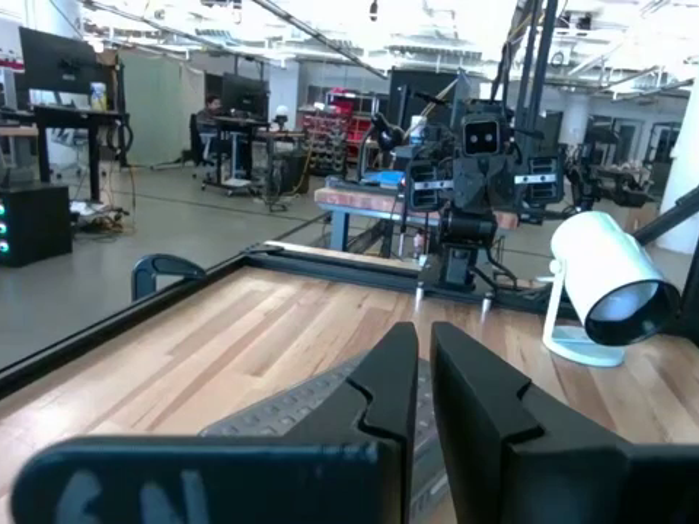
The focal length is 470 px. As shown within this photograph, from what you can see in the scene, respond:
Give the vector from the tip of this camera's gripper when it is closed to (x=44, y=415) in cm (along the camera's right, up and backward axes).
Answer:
(-27.0, -10.7, -29.8)

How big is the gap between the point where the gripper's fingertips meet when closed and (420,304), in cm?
63.8

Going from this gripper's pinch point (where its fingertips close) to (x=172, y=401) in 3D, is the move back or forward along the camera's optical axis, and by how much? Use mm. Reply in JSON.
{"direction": "forward", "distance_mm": 332}

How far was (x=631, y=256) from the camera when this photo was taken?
527mm

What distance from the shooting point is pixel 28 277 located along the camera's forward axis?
3.11 m

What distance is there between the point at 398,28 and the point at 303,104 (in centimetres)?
129.7

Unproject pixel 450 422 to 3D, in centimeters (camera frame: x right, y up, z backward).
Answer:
(1.9, -3.1, -8.8)

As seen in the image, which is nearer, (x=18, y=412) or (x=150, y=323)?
(x=18, y=412)

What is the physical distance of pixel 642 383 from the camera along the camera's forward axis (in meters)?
0.53

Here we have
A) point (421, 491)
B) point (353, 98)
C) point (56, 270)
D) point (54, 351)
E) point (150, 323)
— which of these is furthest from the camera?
point (353, 98)

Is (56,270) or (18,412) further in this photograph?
(56,270)

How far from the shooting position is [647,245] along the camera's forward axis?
2.125 feet

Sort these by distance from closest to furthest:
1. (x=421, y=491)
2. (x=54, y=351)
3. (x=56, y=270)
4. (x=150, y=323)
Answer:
(x=421, y=491) < (x=54, y=351) < (x=150, y=323) < (x=56, y=270)

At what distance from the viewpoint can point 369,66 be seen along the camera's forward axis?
489.9 cm

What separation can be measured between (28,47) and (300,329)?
3795mm

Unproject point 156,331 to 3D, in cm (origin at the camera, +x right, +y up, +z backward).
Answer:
(-23.1, -8.3, -58.4)

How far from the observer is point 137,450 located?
0.04 meters

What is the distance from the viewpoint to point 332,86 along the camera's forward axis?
16.978 feet

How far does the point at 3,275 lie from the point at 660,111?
557.2 centimetres

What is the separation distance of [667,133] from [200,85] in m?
4.99

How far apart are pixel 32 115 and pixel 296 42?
104.33 inches

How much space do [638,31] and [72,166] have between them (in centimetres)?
532.0

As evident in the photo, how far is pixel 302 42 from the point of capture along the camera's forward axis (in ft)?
16.68

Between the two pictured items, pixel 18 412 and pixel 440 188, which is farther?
pixel 440 188

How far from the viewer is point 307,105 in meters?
5.23

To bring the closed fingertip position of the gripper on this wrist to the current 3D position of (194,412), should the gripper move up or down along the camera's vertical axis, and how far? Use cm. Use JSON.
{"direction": "down", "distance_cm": 11.3}

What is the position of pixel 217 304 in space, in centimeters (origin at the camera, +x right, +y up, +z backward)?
(-18.3, -6.0, -67.6)
